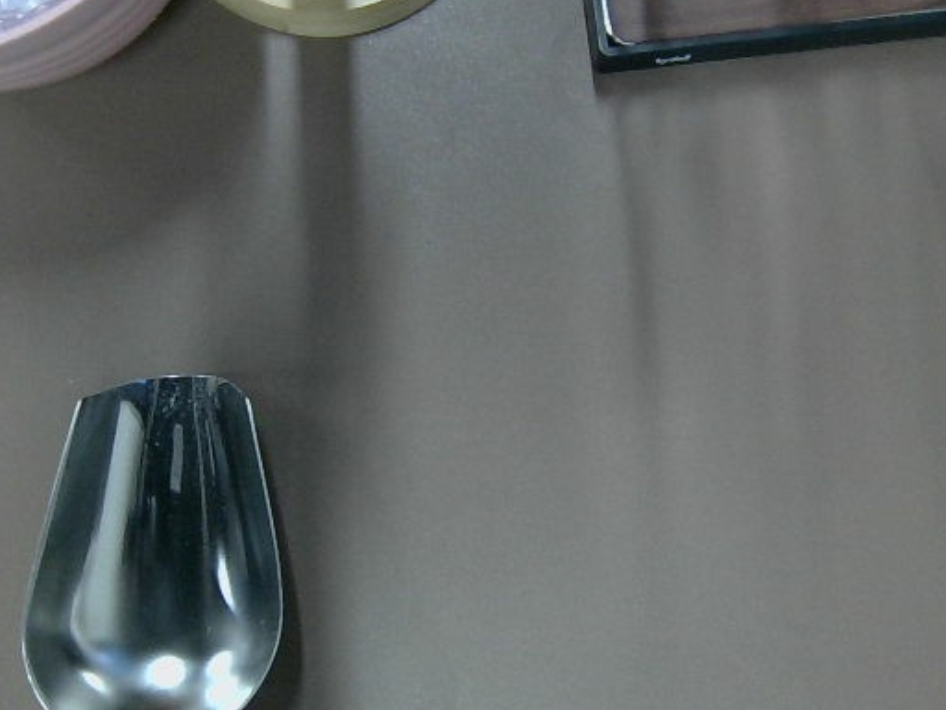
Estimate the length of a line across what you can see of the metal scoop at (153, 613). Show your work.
Physical size ≈ 9.4 cm
Edge pixels: (32, 584), (276, 644)
Apparent size = √((276 - 32)² + (644 - 584)²) = 251 px
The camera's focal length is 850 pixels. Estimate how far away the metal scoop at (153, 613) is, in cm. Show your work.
Depth = focal length × physical size / apparent size = 850 × 9.4 / 251 = 31.8 cm
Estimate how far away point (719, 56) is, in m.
0.38
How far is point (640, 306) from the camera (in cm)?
37.4
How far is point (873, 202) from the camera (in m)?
0.38
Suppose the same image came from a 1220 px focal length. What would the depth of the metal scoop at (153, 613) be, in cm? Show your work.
Depth = focal length × physical size / apparent size = 1220 × 9.4 / 251 = 45.7 cm
